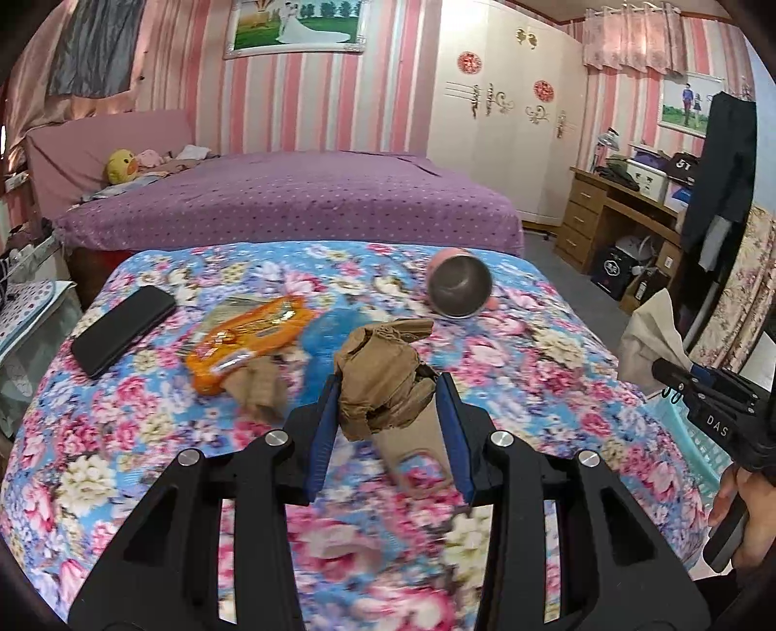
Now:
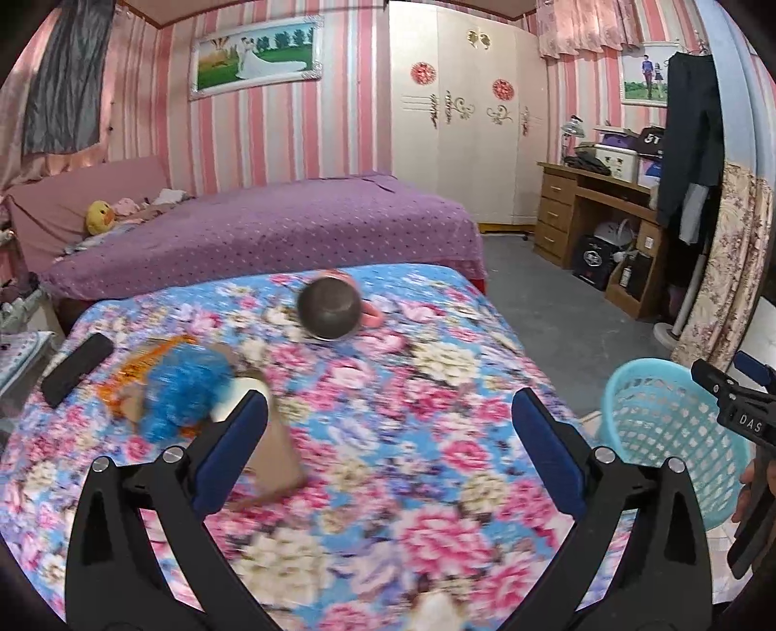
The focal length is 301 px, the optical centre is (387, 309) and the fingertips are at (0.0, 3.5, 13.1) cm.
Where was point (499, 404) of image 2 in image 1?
[604, 386]
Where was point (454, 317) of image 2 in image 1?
[552, 308]
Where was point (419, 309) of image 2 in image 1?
[523, 297]
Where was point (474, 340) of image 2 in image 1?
[575, 331]
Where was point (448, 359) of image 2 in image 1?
[563, 345]
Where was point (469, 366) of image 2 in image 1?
[579, 353]
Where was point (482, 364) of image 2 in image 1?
[587, 352]
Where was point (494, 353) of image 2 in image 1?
[592, 344]
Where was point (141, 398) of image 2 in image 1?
[270, 373]
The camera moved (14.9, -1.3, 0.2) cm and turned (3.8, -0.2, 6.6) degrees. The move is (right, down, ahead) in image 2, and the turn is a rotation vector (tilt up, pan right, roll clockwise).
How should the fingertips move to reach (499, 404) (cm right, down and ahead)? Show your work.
Same point in image 1: (604, 386)
Lens distortion: too large to triangulate
Estimated depth ~ 25.5 cm
Right of the camera ~ 10.4 cm
Down from the camera ~ 8.8 cm
From the fingertips = (right, down, depth) - fingertips = (10.4, 8.8, 25.5) - (0.0, 3.5, 13.1) = (10.4, 5.3, 12.4) cm
Is that point where the fingertips would close? no
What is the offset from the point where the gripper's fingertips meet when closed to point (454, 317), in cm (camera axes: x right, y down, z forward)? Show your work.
Same point in image 1: (552, 308)
Lens distortion: too large to triangulate
Estimated depth ~ 37.5 cm
Right of the camera ~ 8.5 cm
Down from the camera ~ 1.0 cm
From the fingertips = (right, down, depth) - fingertips = (8.5, 1.0, 37.5) - (0.0, 3.5, 13.1) = (8.5, -2.5, 24.4) cm
Is that point where the fingertips would close? no
